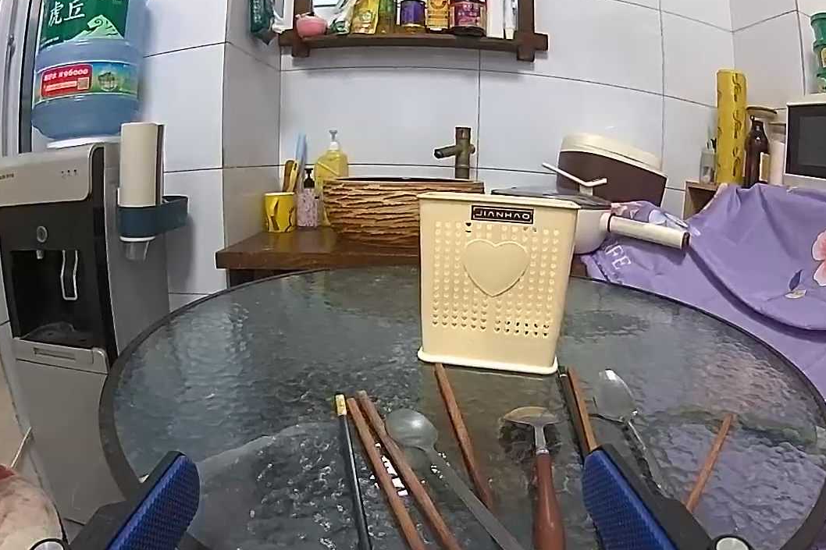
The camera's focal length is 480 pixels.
Suppose the wrist-camera picture is spun 180 degrees. Of the brown wooden handle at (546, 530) or the heart emblem, which ends up closer to the image's top? The brown wooden handle
A hand reaching in from which edge of the photo is more likely to knock the brown wooden handle, left or right? Right
